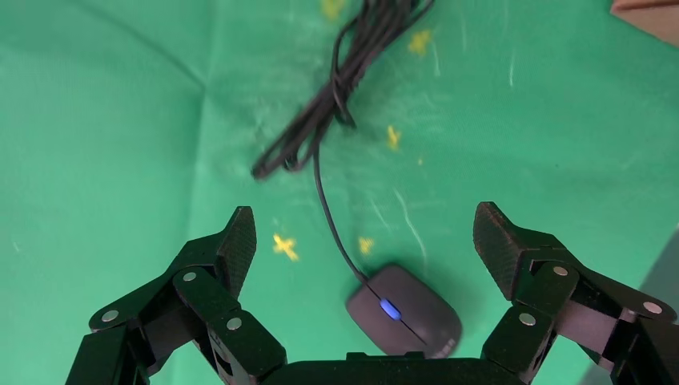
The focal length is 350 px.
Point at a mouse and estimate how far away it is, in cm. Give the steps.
Location: (405, 308)
Edge pixels: (379, 347), (433, 289)
Size in the image = sqrt((433 - 379)**2 + (347 - 289)**2) = 79 px
True size ~ 6.1 cm
Depth = focal length * true size / size in the image = 350 * 6.1 / 79 = 27.0 cm
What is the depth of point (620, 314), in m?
0.089
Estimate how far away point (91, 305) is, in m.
0.212
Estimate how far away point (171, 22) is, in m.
0.170
